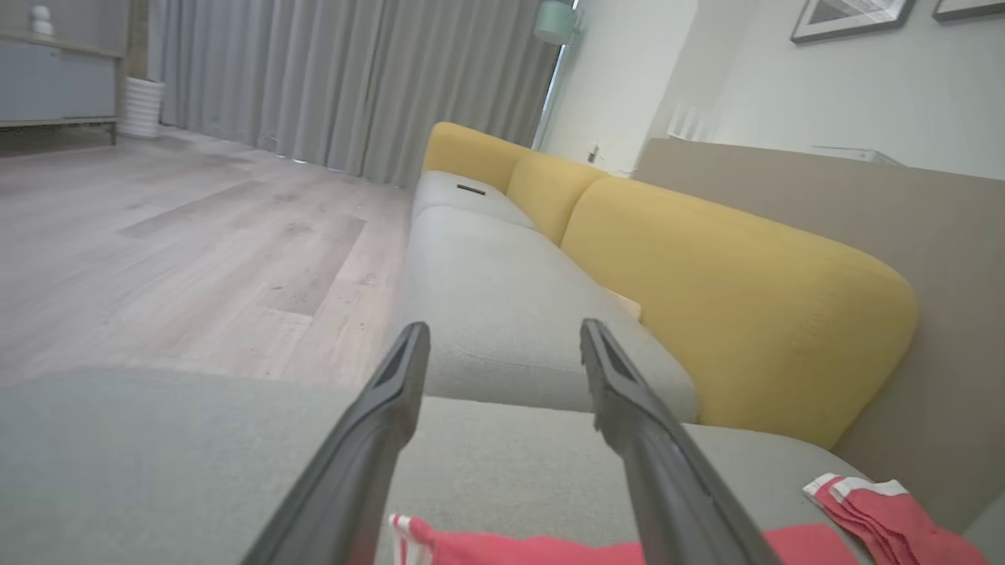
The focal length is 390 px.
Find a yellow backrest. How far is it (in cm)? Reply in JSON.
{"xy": [780, 312], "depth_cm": 69.8}
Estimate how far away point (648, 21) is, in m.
2.010
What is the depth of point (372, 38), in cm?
303.8
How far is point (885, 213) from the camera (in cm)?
81.7
